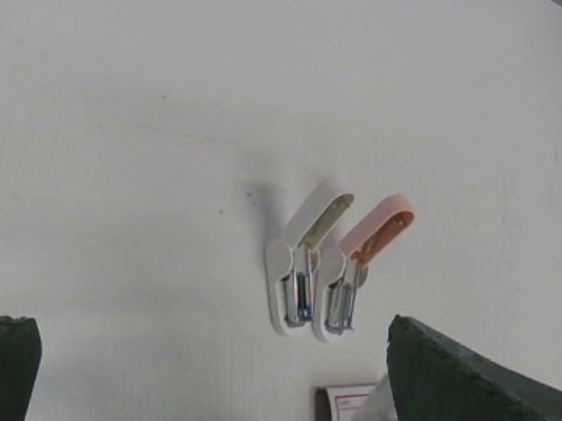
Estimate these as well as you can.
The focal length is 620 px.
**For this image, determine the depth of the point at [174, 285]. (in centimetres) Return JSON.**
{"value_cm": 36.7}

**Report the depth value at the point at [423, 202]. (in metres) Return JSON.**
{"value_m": 0.550}

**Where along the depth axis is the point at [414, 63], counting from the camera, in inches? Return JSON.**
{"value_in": 22.9}

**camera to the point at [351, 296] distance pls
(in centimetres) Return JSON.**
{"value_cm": 44.0}

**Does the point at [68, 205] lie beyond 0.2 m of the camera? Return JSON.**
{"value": true}

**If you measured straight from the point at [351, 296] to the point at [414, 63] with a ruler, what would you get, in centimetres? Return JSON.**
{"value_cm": 24.9}

